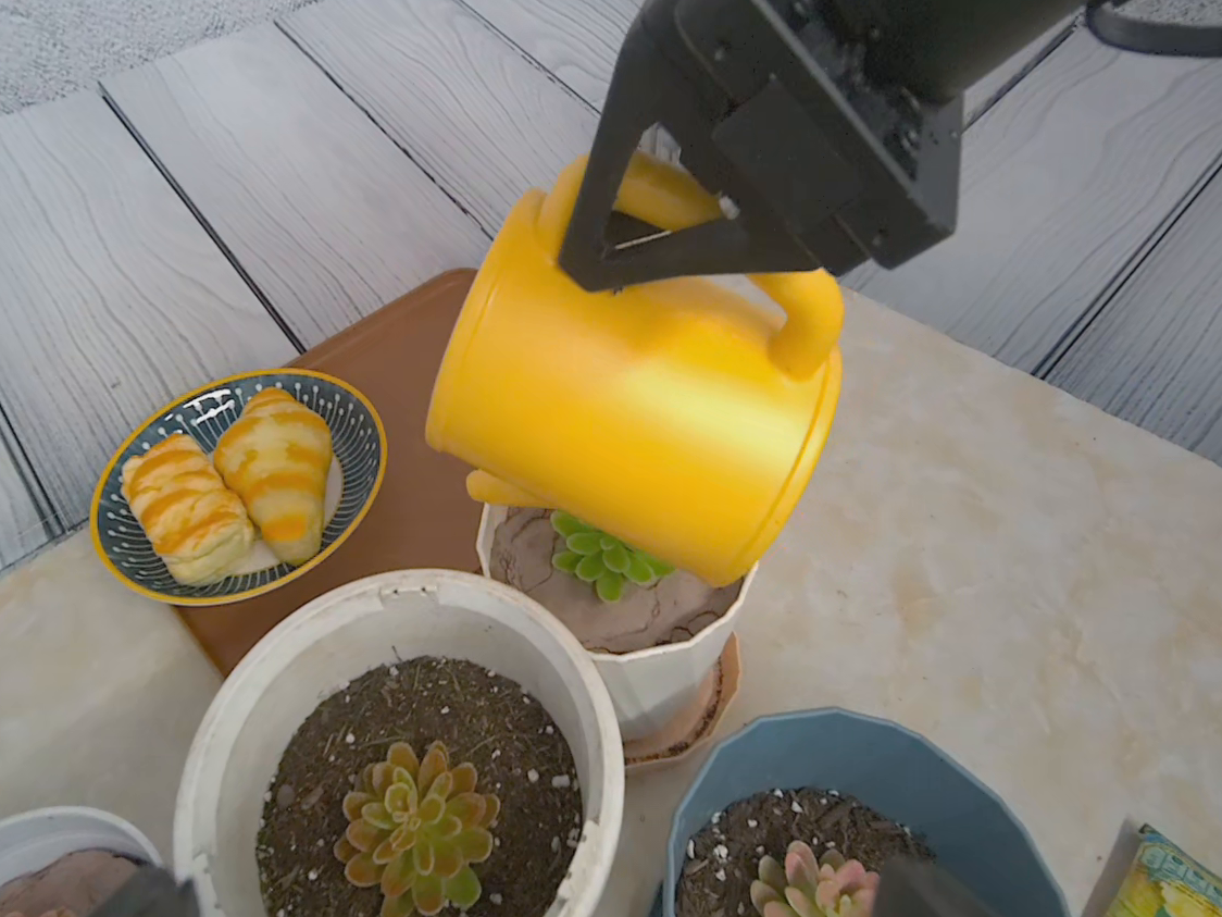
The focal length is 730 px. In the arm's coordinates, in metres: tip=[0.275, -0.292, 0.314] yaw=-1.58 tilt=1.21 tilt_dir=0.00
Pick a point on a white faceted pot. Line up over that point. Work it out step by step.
White faceted pot: at (665, 676)
Where the gripper would land: below the picture
Offset right in the picture ≈ 0.064 m
Offset up in the picture ≈ 0.136 m
Picture right, in the arm's axes = (cos(yaw), sin(yaw)) = (cos(-1.58), sin(-1.58)) = (-0.009, -1.000)
Picture up, in the arm's axes = (-sin(yaw), cos(yaw)) = (1.000, -0.009)
Move = offset right × picture right + offset up × picture up = 0.064 × (-0.009, -1.000) + 0.136 × (1.000, -0.009) = (0.135, -0.065) m
Target = tip + move = (0.275, -0.292) + (0.135, -0.065) = (0.410, -0.357) m
Distance to move = √(0.135² + (-0.065)²) = 0.150 m
Already lined up (within 0.02 m)? 0.150 ≥ 0.02, so no
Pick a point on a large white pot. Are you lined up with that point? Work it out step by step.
Large white pot: at (211, 798)
Where the gripper would land: below the picture
Offset right in the picture ≈ -0.117 m
Offset up in the picture ≈ 0.071 m
Picture right, in the arm's axes = (cos(yaw), sin(yaw)) = (cos(-1.58), sin(-1.58)) = (-0.009, -1.000)
Picture up, in the arm's axes = (-sin(yaw), cos(yaw)) = (1.000, -0.009)
Move = offset right × picture right + offset up × picture up = -0.117 × (-0.009, -1.000) + 0.071 × (1.000, -0.009) = (0.072, 0.116) m
Target = tip + move = (0.275, -0.292) + (0.072, 0.116) = (0.347, -0.176) m
Distance to move = √(0.072² + 0.116²) = 0.137 m
Lined up (within 0.02 m)? 0.137 ≥ 0.02, so no
